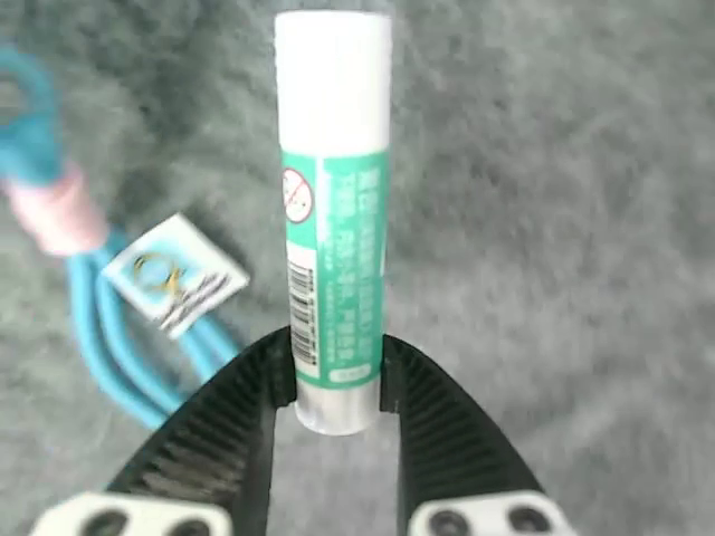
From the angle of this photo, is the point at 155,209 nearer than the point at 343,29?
No

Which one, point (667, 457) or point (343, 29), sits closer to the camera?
point (343, 29)

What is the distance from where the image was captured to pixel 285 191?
99 millimetres

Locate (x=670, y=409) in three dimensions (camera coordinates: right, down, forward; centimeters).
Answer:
(10.4, 4.8, 17.4)

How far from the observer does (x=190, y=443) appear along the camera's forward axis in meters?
0.089

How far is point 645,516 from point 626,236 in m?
0.120

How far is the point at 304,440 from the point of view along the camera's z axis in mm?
182

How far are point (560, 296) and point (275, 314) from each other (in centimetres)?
9.0

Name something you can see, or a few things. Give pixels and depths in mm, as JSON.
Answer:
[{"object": "small white tag", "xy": [174, 288], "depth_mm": 149}, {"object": "glue stick", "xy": [333, 213], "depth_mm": 95}]

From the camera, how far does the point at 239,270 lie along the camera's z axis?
153mm

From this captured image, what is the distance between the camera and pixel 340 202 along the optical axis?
9.4 centimetres

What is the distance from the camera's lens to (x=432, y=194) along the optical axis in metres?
0.144

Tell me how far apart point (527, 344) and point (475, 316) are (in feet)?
0.068

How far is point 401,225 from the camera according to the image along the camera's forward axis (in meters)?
0.148

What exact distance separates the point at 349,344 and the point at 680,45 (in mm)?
111

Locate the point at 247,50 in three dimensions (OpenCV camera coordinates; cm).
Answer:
(-3.1, -5.5, 12.8)

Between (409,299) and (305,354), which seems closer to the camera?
(305,354)

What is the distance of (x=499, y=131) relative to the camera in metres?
0.136
